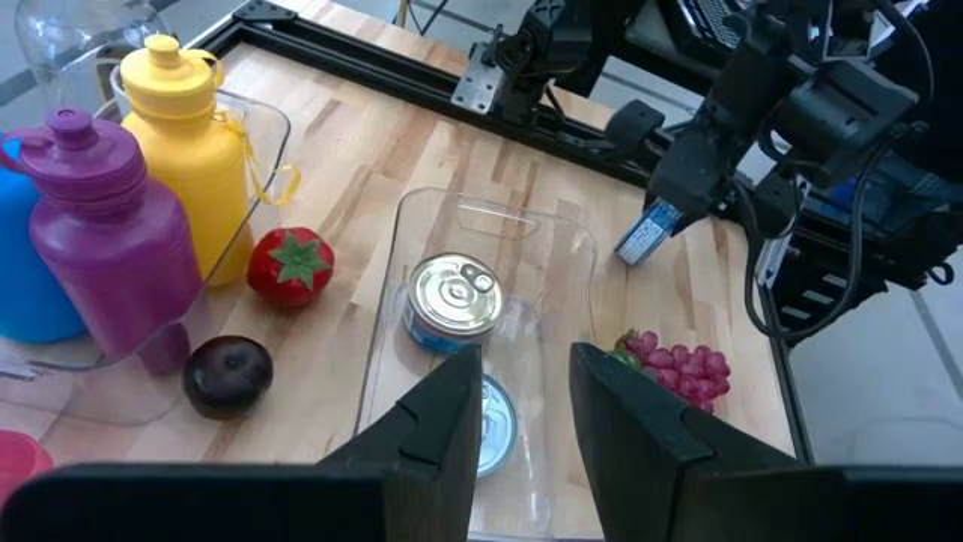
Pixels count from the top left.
[request] For which would a laser rangefinder at the camera measure a shorter light flight time: the toy strawberry seen at (x=294, y=267) or the purple bottle seen at (x=104, y=226)?
[reply] the purple bottle
[request] Assuming x increases rightward, does the dark plum seen at (x=226, y=374) have a smaller x-coordinate than the image's centre pixel?
[reply] yes
[request] Using a depth slice that isolates whichever of the purple bottle seen at (x=104, y=226) and the toy strawberry seen at (x=294, y=267) is nearer, would the slice exclude the toy strawberry seen at (x=294, y=267)?
[reply] yes
[request] To get the purple bottle seen at (x=104, y=226) centred in the shot as soon as possible, should the camera turn left or right?
[reply] left
[request] If the picture were rotated 90 degrees clockwise, would the purple bottle seen at (x=104, y=226) appear below or above the toy strawberry seen at (x=294, y=267)?
[reply] above
